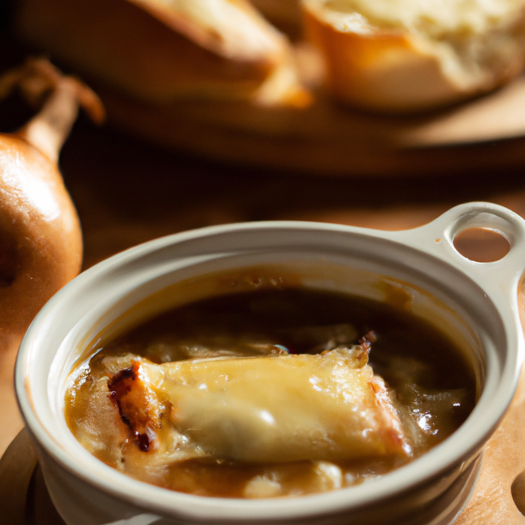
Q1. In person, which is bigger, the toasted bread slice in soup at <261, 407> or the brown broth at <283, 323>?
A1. brown broth

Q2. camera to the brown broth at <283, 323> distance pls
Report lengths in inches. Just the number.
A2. 9.1

